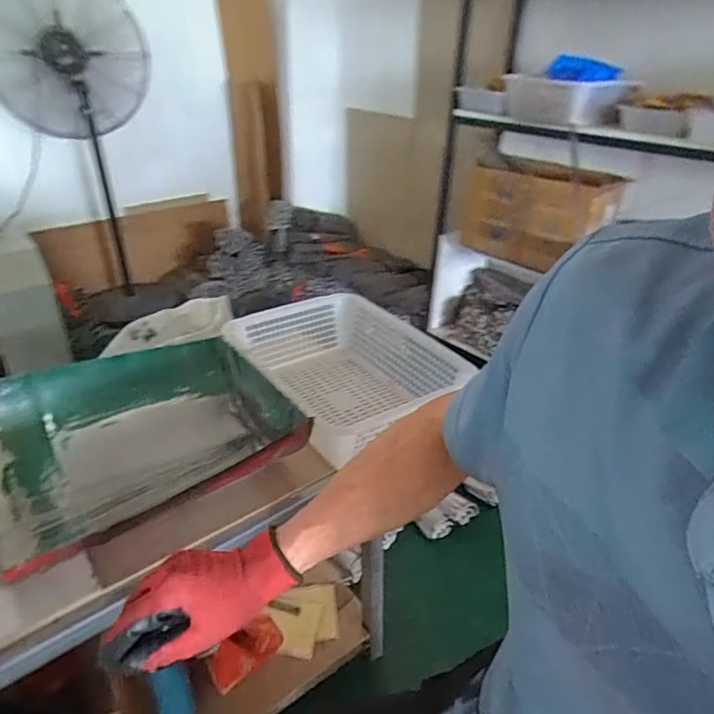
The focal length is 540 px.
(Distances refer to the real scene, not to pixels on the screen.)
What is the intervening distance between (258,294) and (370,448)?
1.82 metres

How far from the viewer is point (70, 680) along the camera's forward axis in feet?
2.56

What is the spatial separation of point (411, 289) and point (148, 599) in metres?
1.63

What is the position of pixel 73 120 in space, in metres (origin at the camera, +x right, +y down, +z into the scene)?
(-1.015, -0.847, 1.951)

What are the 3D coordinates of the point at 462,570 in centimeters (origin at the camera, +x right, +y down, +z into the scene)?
(23.3, 47.2, 119.7)

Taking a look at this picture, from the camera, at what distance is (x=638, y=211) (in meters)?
1.41

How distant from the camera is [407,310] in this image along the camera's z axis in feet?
6.28

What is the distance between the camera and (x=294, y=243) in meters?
2.20

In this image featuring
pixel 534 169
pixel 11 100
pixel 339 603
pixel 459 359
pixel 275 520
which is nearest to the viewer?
pixel 275 520

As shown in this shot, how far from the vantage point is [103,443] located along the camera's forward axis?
2.534 feet

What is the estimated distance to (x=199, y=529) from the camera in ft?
2.27

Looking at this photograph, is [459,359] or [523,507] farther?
[459,359]

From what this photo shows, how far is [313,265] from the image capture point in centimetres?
223.2

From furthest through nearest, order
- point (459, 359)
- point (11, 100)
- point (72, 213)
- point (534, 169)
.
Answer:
point (72, 213) > point (11, 100) > point (534, 169) > point (459, 359)

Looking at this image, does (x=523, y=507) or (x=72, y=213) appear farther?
(x=72, y=213)

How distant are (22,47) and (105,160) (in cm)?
47.0

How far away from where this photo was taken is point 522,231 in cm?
152.4

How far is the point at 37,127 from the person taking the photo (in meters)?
1.99

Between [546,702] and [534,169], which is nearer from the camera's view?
[546,702]

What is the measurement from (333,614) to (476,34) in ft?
4.78

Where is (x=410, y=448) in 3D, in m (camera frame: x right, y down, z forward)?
(0.048, 0.083, 0.491)

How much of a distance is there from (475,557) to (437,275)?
102.3cm

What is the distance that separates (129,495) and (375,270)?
1.52 meters
